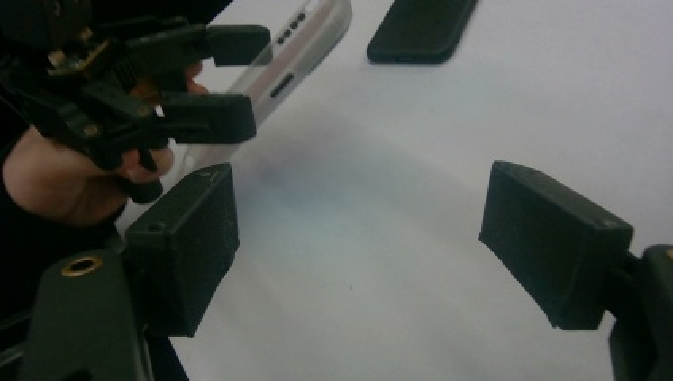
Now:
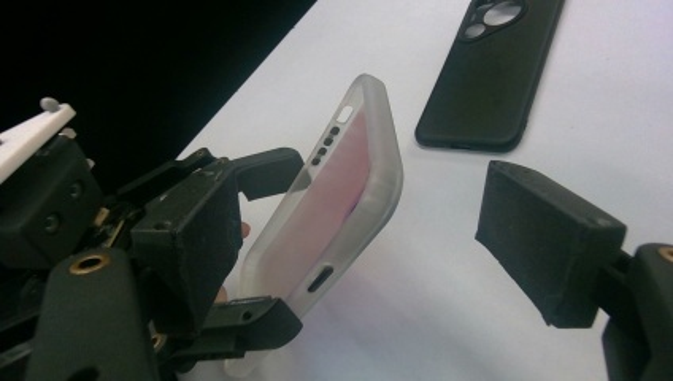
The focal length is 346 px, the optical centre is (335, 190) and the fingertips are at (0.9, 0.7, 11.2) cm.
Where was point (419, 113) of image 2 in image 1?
[372, 34]
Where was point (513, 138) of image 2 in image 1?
[447, 49]
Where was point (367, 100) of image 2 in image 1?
out of view
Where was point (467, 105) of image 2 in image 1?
[413, 25]
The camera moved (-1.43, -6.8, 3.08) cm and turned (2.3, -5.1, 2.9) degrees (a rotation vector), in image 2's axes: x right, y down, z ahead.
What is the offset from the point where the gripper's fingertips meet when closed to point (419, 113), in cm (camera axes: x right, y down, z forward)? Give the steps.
In image 1: (372, 34)
Lens distortion: small
With the camera's turn undone = (372, 34) rotated by (-2.3, 5.1, -2.9) degrees = (395, 46)
Disparity in y = 46 - 113 = -67 px
Pixels from centre = 46 - 190 = -144 px
Depth = (focal length * move down - pixels from centre * move ahead) / disparity = (346 * (-6.8) - (-144) * 3.08) / (-67) = (-2352.8 - (-443.52)) / (-67) = -1909.28 / (-67) = 28.5 cm
Right of the camera = (x - centre x) * depth / focal length = (419 - 335) * 28.5 / 346 = 6.9 cm
Down from the camera = (y - centre y) * depth / focal length = (113 - 190) * 28.5 / 346 = -6.3 cm
Offset = (right, down, depth) - fingertips = (6.9, -6.3, 28.5) - (0.9, 0.7, 11.2) = (6.0, -7.0, 17.3) cm
Between the fingers? no
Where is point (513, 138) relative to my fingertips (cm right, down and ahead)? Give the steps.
In image 1: (447, 49)
Lens distortion: small
With the camera's turn undone = (447, 49) rotated by (-2.3, 5.1, -2.9) degrees = (473, 54)
Disparity in y = 54 - 138 = -84 px
Pixels from centre = 54 - 190 = -136 px
Depth = (focal length * move down - pixels from centre * move ahead) / disparity = (346 * (-6.8) - (-136) * 3.08) / (-84) = (-2352.8 - (-418.88)) / (-84) = -1933.92 / (-84) = 23.0 cm
Right of the camera = (x - centre x) * depth / focal length = (513 - 335) * 23.0 / 346 = 11.8 cm
Down from the camera = (y - centre y) * depth / focal length = (138 - 190) * 23.0 / 346 = -3.5 cm
Offset = (right, down, depth) - fingertips = (11.8, -3.5, 23.0) - (0.9, 0.7, 11.2) = (10.9, -4.2, 11.8) cm
Between the fingers? no
